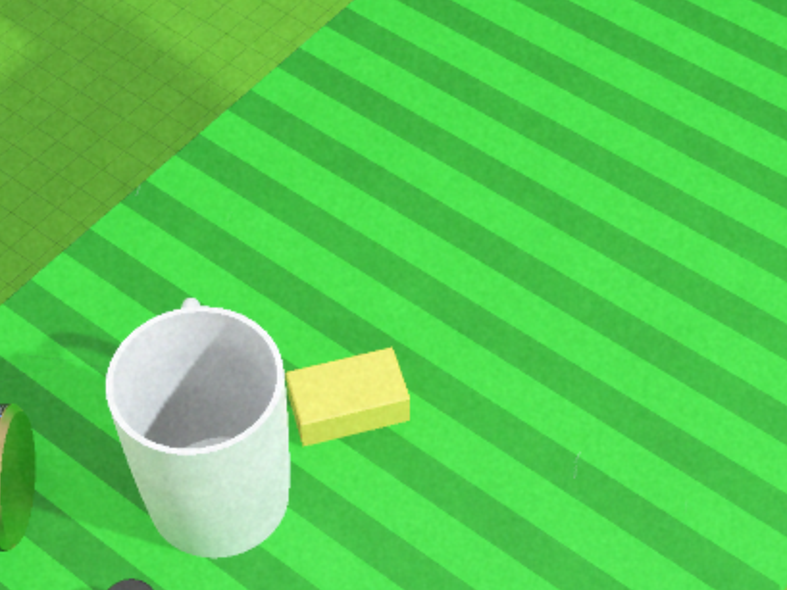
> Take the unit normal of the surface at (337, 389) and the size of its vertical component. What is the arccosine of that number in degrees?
0
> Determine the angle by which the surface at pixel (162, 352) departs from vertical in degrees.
1
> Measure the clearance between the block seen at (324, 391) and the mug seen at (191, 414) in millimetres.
16
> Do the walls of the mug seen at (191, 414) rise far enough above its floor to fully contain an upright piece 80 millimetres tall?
yep
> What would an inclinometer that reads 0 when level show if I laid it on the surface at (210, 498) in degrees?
88
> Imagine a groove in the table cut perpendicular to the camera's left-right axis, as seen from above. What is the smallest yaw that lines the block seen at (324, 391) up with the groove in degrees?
75
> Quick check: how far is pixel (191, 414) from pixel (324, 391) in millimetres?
82
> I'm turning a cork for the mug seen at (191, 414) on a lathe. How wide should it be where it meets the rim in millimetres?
89
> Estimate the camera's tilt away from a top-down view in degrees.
37
